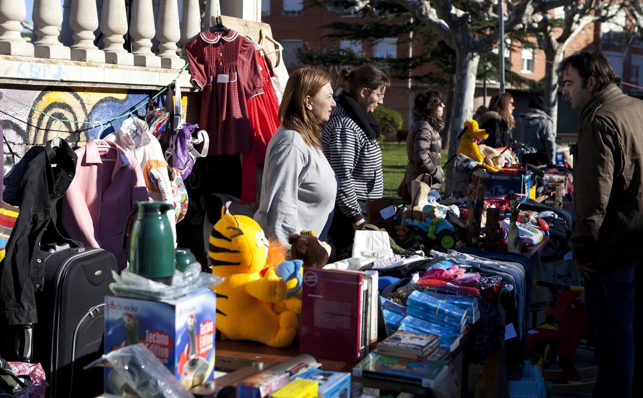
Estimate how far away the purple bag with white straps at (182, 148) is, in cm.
453.9
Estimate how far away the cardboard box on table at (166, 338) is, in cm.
190.2
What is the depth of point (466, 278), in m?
3.09
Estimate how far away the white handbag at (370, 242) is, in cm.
338.1
